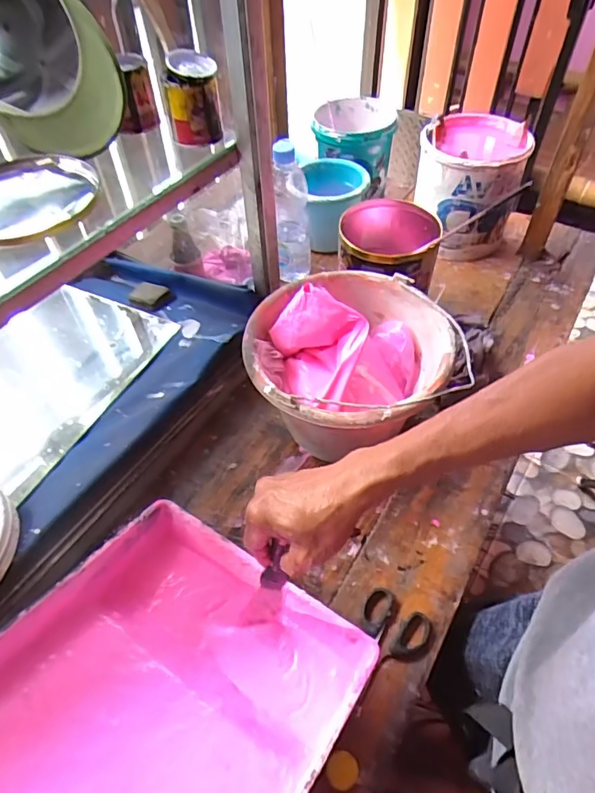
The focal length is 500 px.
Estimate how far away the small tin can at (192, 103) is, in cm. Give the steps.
Opposite edges: (188, 48), (197, 146)
Physical span: about 10.5 cm
Span in pixels = sqrt((197 - 188)^2 + (146 - 48)^2) = 98 px
Depth = focal length * physical span / span in pixels = 500 * 10.5 / 98 = 53.6 cm
